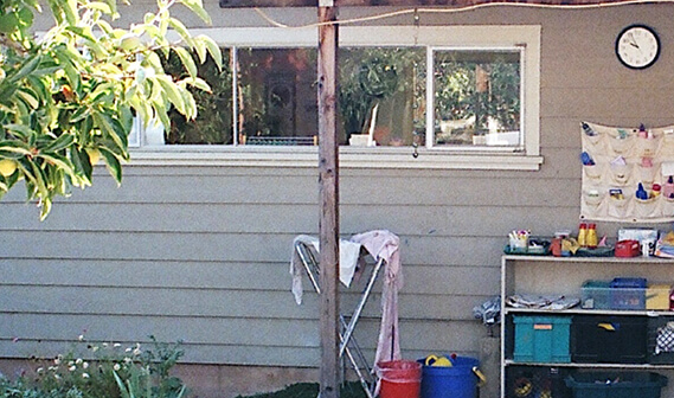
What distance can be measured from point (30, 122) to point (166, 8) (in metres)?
0.52

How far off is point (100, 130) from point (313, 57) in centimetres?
555

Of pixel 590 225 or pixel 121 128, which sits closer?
pixel 121 128

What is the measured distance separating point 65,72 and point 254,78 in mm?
5712

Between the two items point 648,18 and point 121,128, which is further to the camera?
point 648,18

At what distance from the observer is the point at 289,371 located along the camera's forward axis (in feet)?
28.2

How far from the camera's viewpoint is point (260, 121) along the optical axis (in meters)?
8.49

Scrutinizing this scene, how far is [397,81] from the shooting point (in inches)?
327

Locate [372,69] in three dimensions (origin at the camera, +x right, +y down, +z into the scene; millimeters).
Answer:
(222, -812, 8324)

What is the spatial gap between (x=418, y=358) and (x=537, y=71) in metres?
1.93

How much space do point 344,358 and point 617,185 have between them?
79.7 inches

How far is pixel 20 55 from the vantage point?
116 inches

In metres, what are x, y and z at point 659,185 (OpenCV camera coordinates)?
(1.95, -0.08, 7.99)

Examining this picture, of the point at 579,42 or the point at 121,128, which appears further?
the point at 579,42

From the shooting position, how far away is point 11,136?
8.70ft

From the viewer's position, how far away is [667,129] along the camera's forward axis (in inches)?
312

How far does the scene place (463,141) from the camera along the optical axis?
8240 millimetres

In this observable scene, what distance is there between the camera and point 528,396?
26.4 ft

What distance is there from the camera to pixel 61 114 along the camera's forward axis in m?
2.90

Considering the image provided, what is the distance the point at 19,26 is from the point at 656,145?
573 cm

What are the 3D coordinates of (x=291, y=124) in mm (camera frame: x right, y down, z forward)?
(-284, -469, 8441)
